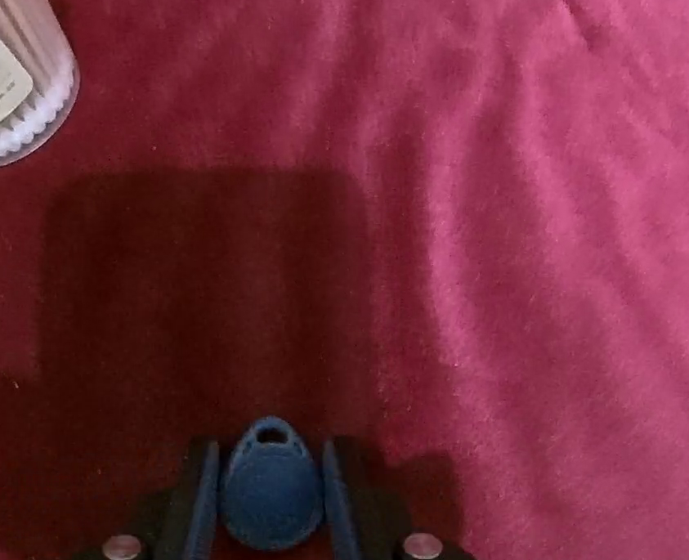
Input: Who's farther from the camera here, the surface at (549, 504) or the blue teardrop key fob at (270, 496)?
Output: The surface at (549, 504)
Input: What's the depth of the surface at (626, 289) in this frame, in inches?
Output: About 6.3 inches
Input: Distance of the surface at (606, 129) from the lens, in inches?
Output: About 7.0 inches
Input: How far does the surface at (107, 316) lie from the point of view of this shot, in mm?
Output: About 128 millimetres
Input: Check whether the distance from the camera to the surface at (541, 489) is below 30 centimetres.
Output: Yes
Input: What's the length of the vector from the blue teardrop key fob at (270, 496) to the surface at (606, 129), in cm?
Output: About 18.0 centimetres
